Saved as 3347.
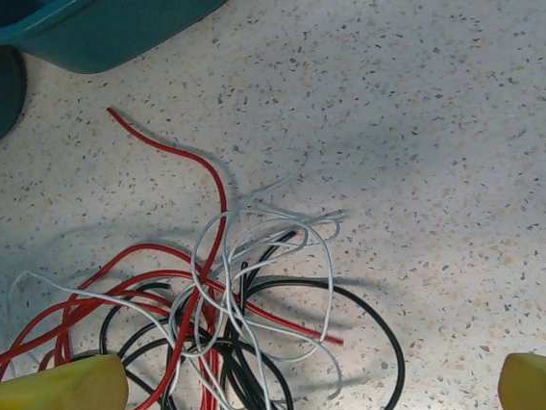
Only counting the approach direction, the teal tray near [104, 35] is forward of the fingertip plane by 15.2 centimetres.
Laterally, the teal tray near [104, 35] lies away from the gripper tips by 10.8 centimetres to the left.
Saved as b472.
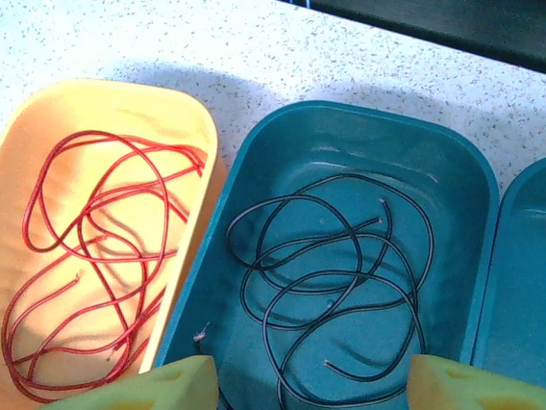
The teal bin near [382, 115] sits 19.6 centimetres from the gripper's fingertips.
